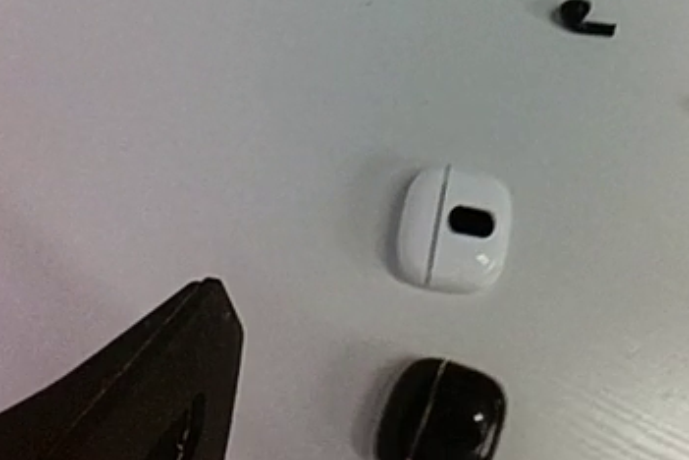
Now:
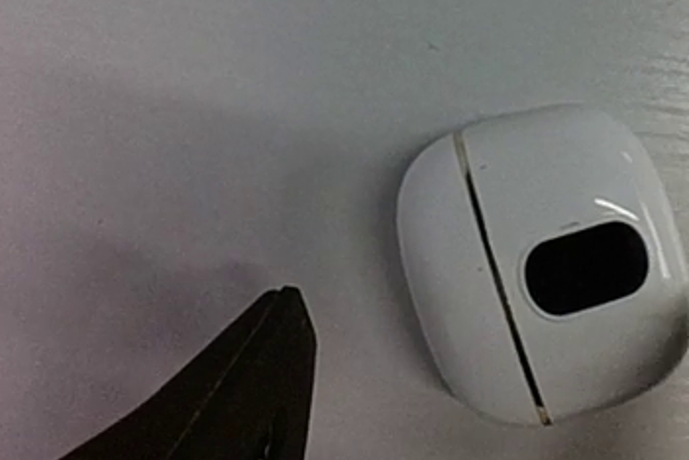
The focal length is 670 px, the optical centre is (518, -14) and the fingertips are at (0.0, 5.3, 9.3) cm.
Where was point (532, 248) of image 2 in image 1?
[456, 205]
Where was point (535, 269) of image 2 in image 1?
[453, 213]
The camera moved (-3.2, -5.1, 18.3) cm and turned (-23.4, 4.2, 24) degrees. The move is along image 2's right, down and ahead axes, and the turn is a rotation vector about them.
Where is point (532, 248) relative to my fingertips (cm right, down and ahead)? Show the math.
In image 1: (456, 205)
Lens distortion: large, but it has little effect on this depth
Corrected for the turn = (456, 205) rotated by (23.4, -4.2, -24) degrees = (446, -52)
Parallax in y = -52 − 248 = -300 px
Pixels from centre = -52 − (-14) = -38 px
Depth = (focal length × move down − pixels from centre × move ahead) ÷ parallax = (670 × (-5.1) − (-38) × 18.3) ÷ (-300) = (-3417 − (-695.4)) ÷ (-300) = -2721.6 ÷ (-300) = 9.1 cm
Right of the camera ≈ 0.2 cm
Down from the camera ≈ 3.7 cm
Offset = (right, down, depth) − fingertips = (0.2, 3.7, 9.1) − (0.0, 5.3, 9.3) = (0.2, -1.6, -0.2) cm
Between the fingers? maybe
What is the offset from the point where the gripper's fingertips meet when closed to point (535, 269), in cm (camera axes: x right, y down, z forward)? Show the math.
In image 1: (453, 213)
Lens distortion: large, but it has little effect on this depth
Corrected for the turn = (453, 213) rotated by (23.4, -4.2, -24) degrees = (447, -45)
Parallax in y = -45 − 269 = -314 px
Pixels from centre = -45 − (-14) = -31 px
Depth = (focal length × move down − pixels from centre × move ahead) ÷ parallax = (670 × (-5.1) − (-31) × 18.3) ÷ (-314) = (-3417 − (-567.3)) ÷ (-314) = -2849.7 ÷ (-314) = 9.1 cm
Right of the camera ≈ 0.2 cm
Down from the camera ≈ 4.1 cm
Offset = (right, down, depth) − fingertips = (0.2, 4.1, 9.1) − (0.0, 5.3, 9.3) = (0.2, -1.2, -0.2) cm
Between the fingers? maybe
